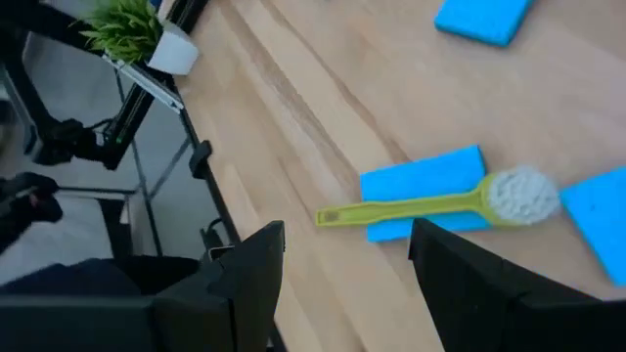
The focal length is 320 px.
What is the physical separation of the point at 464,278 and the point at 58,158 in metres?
0.761

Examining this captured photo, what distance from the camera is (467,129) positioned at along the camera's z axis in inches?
9.99

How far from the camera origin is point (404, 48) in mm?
298

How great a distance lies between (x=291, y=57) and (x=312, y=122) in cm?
9.8

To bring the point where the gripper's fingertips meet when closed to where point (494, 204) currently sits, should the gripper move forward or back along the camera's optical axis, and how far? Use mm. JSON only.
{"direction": "forward", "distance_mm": 96}

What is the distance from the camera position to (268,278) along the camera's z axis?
3.21 inches

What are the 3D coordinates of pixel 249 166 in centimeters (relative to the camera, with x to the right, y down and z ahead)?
(-8.5, -1.5, 41.7)

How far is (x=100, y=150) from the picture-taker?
66.2 cm

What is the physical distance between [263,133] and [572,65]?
311 millimetres

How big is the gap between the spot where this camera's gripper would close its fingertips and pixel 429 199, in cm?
15.3

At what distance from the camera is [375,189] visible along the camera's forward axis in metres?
0.281

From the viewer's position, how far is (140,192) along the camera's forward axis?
8.265ft

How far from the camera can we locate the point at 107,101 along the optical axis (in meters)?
3.107

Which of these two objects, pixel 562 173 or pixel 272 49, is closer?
pixel 562 173

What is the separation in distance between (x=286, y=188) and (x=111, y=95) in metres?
3.425

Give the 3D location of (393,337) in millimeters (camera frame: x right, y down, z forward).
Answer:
(69, 138, 273)

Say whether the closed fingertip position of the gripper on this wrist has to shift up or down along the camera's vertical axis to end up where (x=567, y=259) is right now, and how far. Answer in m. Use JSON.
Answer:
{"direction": "down", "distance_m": 0.035}

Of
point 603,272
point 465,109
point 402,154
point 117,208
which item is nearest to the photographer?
point 603,272

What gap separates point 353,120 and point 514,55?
0.146 meters

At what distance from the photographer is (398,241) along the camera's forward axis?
11.02 inches

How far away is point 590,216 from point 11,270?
243.4cm

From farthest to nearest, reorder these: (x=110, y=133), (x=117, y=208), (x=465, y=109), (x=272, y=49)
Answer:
(x=117, y=208) > (x=110, y=133) > (x=272, y=49) > (x=465, y=109)

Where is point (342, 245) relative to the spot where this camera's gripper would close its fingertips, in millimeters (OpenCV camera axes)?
(18, 49, 206)

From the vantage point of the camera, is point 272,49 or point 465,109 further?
point 272,49

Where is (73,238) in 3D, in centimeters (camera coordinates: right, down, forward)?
(-159.1, 39.4, 206.7)

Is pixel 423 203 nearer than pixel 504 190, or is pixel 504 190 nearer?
pixel 504 190

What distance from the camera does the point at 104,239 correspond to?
2.204 metres
